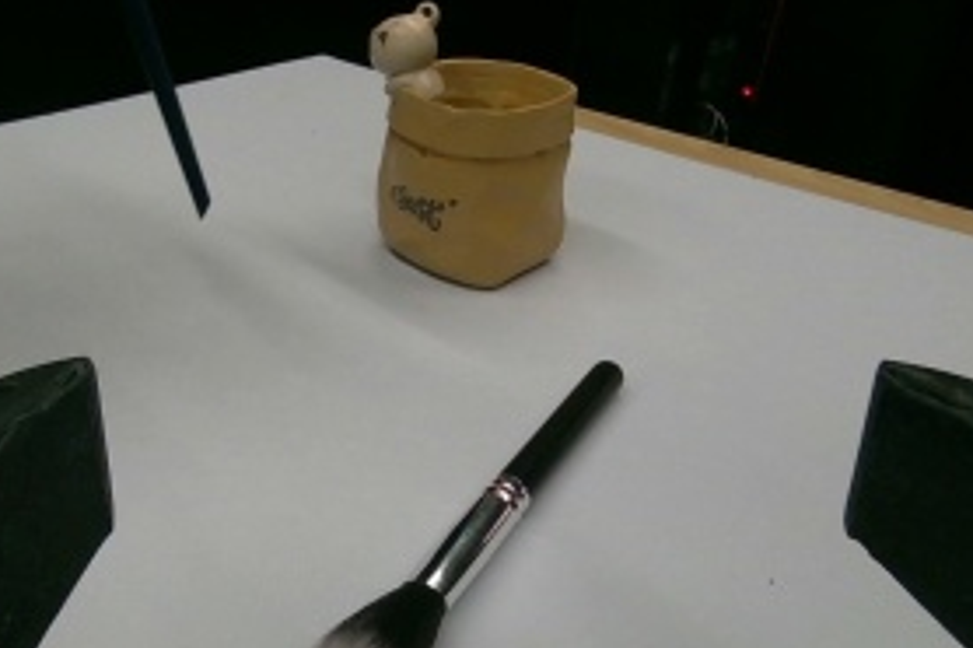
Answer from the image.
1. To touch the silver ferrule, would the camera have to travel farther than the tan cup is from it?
No.
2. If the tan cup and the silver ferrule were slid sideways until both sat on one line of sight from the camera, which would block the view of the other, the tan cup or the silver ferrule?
The silver ferrule.
